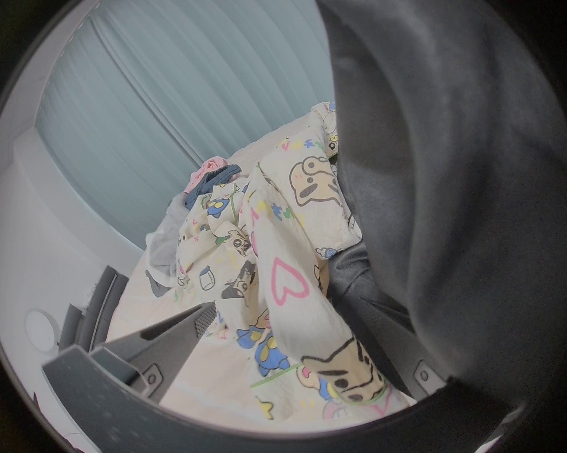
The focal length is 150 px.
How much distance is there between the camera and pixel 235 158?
0.74 m

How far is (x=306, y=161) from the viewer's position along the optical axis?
0.348ft

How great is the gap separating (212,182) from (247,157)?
1.389ft

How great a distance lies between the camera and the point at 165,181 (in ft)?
3.81

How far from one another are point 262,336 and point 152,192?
1734 mm

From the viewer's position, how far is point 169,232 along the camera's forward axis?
25.5 cm

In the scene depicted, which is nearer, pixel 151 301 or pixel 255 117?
pixel 151 301

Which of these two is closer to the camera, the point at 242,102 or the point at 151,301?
the point at 151,301

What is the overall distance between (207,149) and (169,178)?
0.48 meters

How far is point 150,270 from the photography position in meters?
0.25

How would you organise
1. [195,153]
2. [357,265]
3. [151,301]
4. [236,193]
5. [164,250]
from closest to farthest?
[357,265] < [236,193] < [164,250] < [151,301] < [195,153]

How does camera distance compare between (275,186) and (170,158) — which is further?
(170,158)

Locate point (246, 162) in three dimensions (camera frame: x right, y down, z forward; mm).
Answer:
(-149, -257, 576)

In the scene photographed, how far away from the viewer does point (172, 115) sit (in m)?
0.80

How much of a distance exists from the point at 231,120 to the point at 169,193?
91.0cm

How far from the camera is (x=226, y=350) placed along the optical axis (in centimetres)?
13.3

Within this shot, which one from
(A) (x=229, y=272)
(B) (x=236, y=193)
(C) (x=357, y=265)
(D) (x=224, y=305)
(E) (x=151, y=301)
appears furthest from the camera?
(E) (x=151, y=301)

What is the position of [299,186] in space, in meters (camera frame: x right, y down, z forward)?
(0.011, -0.028, 0.104)

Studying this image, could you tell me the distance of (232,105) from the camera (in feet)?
2.82

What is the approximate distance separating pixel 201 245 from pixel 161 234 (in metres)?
0.14

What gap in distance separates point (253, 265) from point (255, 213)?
0.07 meters

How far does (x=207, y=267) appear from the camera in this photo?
0.18m

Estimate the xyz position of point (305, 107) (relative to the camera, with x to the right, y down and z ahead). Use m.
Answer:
(0.162, -0.862, 0.927)
